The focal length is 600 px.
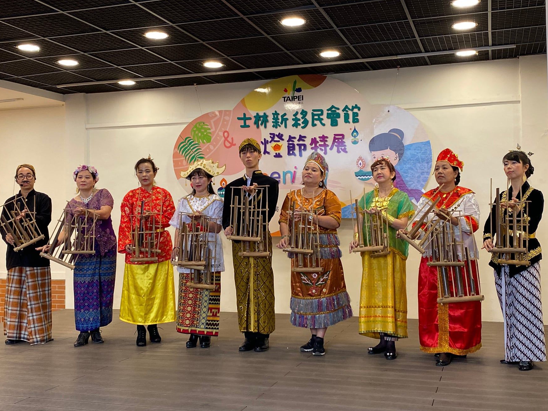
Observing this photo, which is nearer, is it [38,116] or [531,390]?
[531,390]

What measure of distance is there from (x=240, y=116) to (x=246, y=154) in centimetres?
225

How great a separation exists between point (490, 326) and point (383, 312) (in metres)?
2.01

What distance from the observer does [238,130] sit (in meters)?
7.15

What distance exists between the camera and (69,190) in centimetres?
789

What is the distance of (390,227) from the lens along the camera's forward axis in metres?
4.65

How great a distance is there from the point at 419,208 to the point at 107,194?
2.73 meters

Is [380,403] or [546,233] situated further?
[546,233]

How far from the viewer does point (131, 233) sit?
5.23m

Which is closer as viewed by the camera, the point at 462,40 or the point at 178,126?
the point at 462,40

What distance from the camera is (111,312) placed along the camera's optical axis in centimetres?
549

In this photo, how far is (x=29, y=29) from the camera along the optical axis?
5290mm

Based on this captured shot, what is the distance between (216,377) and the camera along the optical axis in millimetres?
4141

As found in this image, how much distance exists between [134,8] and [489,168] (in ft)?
12.8

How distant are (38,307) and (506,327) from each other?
3.98m

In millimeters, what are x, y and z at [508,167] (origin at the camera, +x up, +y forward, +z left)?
(269, 4298, -1674)

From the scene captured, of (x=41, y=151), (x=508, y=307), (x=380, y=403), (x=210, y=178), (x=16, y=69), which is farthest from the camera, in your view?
(x=41, y=151)

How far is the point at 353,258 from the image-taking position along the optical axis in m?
6.83

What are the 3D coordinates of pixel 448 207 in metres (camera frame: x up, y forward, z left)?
(-0.02, 4.48, -1.29)

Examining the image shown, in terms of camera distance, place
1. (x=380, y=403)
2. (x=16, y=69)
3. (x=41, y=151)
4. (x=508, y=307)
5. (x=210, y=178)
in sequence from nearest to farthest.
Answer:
1. (x=380, y=403)
2. (x=508, y=307)
3. (x=210, y=178)
4. (x=16, y=69)
5. (x=41, y=151)

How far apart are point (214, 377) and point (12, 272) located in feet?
8.05

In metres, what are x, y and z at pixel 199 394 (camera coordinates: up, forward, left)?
(-1.17, 3.73, 0.46)

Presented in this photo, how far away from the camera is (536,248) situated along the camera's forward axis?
167 inches
